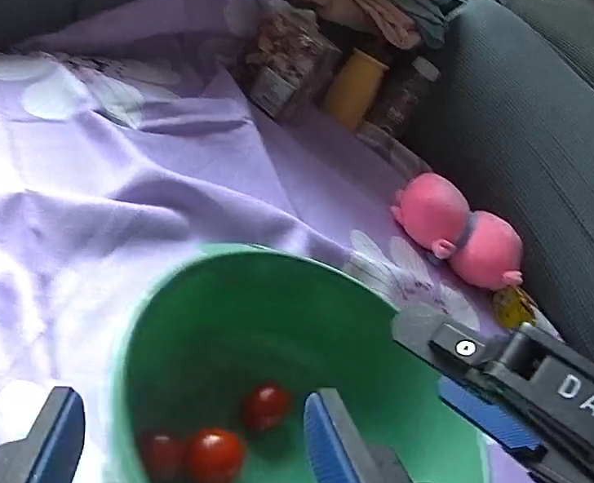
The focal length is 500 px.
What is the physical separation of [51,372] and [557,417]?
0.774 ft

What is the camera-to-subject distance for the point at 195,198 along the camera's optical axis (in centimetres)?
37.7

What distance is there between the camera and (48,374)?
234mm

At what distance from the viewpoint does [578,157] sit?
0.664m

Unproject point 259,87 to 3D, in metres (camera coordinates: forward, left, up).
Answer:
(0.604, 0.043, 0.192)

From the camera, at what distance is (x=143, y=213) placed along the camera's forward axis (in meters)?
0.344

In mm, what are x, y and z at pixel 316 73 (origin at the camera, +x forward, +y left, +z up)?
(597, -30, 207)

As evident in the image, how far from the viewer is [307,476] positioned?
0.272 m

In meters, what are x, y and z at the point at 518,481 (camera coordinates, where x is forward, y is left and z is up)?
(0.382, -0.209, -0.206)

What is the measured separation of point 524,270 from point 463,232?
0.181m

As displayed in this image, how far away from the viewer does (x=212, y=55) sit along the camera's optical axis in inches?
23.55

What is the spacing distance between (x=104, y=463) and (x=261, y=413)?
0.316 ft

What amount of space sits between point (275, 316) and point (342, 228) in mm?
230

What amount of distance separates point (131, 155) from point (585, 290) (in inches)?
23.73

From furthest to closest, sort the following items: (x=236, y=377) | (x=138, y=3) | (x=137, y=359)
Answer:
(x=138, y=3) → (x=236, y=377) → (x=137, y=359)

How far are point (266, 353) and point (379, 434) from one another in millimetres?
89

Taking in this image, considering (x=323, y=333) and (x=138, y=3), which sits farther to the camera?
(x=138, y=3)

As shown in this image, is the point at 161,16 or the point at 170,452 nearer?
the point at 170,452

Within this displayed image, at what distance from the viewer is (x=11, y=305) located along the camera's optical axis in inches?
9.61

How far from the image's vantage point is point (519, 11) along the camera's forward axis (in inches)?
32.82

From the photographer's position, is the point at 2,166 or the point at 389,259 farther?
the point at 389,259

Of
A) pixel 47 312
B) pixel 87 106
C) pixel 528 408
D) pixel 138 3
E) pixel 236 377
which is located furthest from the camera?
pixel 138 3

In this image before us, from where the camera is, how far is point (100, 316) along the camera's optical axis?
0.922 feet
